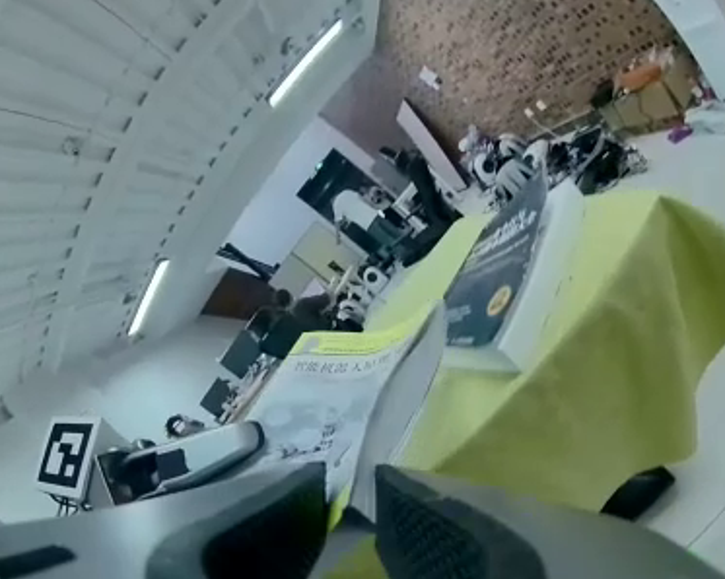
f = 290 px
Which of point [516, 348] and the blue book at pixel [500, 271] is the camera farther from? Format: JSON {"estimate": "blue book at pixel [500, 271]"}
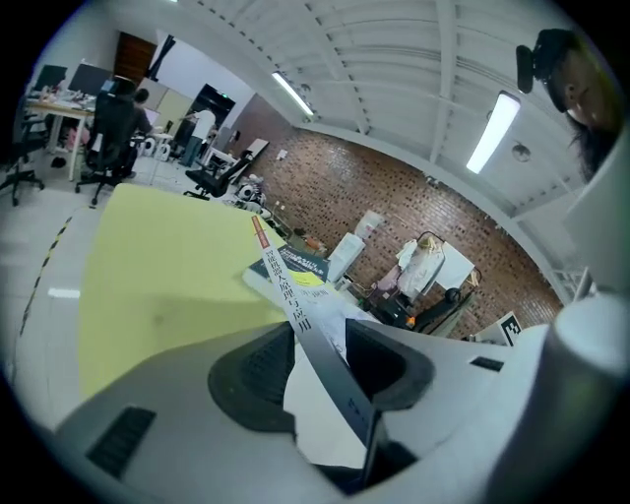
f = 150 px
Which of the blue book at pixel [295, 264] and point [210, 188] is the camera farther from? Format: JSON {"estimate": "point [210, 188]"}
